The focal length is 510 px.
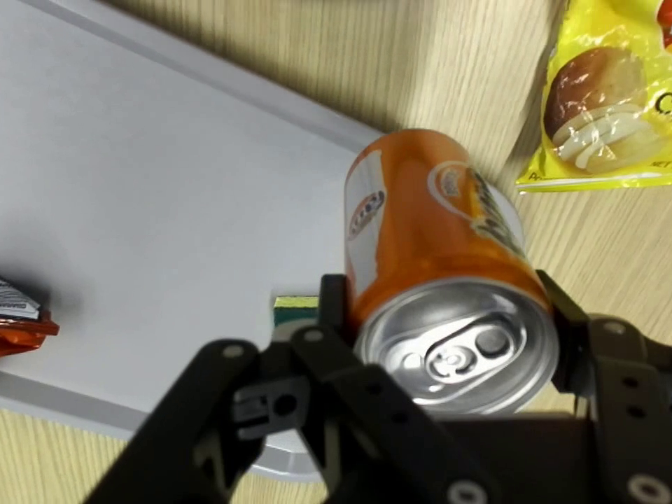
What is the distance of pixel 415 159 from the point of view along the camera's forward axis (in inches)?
6.79

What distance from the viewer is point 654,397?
9.3 centimetres

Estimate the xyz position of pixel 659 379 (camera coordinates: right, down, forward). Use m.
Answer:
(0.062, 0.025, 0.099)

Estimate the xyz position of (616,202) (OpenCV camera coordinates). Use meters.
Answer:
(0.168, -0.030, 0.307)

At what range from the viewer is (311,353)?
0.12 metres

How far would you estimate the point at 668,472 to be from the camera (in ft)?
0.24

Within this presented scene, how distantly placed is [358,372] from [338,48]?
20.3 centimetres

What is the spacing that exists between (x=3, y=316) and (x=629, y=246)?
1.270ft

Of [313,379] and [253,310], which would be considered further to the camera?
[253,310]

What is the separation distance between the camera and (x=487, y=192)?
168mm

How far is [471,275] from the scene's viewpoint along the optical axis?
0.411ft

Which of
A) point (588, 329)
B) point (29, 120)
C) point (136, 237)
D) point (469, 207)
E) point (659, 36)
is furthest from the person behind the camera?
point (136, 237)

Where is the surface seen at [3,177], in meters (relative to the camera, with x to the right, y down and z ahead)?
(-0.188, -0.042, 0.291)

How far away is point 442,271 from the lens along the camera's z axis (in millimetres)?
126

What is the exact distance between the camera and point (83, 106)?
271mm

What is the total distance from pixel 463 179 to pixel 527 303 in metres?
0.05

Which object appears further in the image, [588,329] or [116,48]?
[116,48]

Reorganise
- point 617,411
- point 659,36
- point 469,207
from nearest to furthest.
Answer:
point 617,411
point 469,207
point 659,36

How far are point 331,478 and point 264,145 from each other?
0.21 meters

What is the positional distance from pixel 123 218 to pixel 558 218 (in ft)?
0.86

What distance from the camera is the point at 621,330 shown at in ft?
0.41

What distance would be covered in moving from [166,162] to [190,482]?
0.24 m

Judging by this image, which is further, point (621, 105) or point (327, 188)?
point (327, 188)
